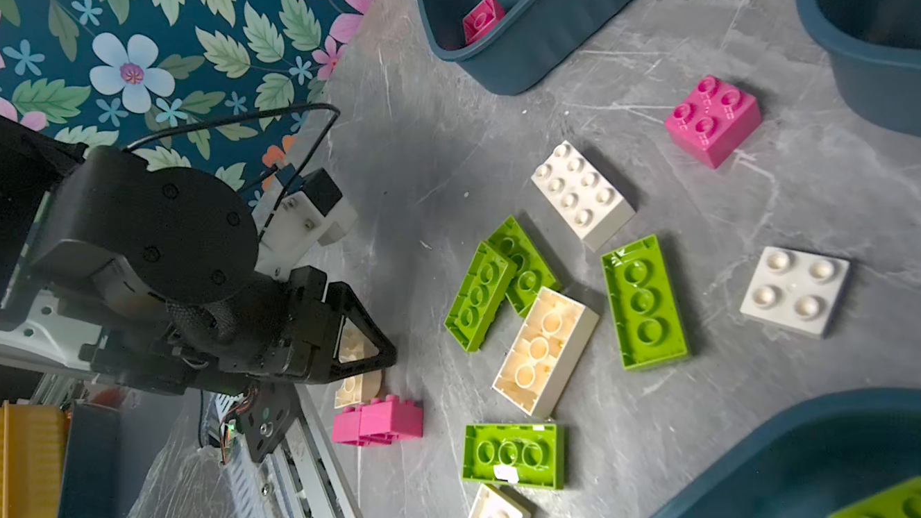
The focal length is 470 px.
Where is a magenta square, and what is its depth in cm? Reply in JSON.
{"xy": [718, 114], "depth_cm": 24.0}
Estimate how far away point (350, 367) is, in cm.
35.0
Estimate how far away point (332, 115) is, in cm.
58.7
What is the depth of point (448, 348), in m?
0.339
